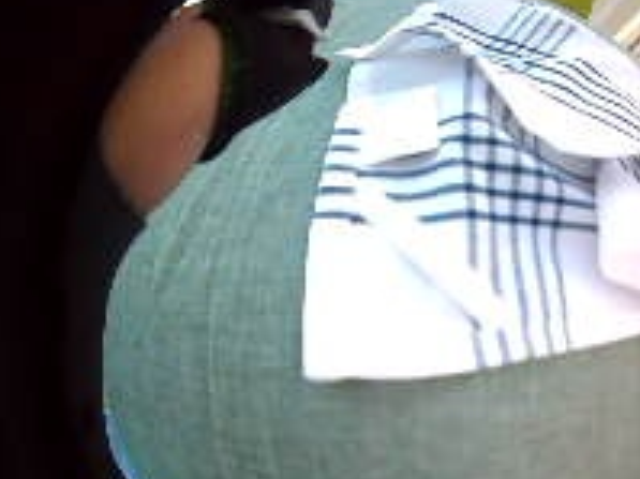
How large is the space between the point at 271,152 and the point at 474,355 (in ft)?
0.489

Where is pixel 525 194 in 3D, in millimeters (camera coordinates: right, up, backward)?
(87, 25, -92)

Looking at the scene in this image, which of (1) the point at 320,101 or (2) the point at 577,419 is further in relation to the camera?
(1) the point at 320,101

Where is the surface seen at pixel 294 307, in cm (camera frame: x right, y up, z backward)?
(-1.2, -2.7, -11.3)

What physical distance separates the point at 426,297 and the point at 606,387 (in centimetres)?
10.6

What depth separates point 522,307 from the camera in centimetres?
8.0

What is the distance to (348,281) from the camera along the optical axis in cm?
10.5

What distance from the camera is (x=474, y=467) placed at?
6.7 centimetres

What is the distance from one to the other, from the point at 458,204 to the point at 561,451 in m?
0.127

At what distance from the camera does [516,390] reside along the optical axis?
0.240 feet

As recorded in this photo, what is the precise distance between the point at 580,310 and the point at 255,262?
0.506ft

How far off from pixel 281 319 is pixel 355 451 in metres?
0.061

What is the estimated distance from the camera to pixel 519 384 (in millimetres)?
74

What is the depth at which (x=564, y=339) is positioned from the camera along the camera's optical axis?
0.069m

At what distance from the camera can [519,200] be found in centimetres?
9.3

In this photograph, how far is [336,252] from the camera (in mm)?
111

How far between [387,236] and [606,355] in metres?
0.124

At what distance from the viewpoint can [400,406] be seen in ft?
0.284

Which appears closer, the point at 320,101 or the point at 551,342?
the point at 551,342

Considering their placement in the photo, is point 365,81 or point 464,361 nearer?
point 464,361

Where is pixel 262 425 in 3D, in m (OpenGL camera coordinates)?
(-0.036, -0.074, -0.101)
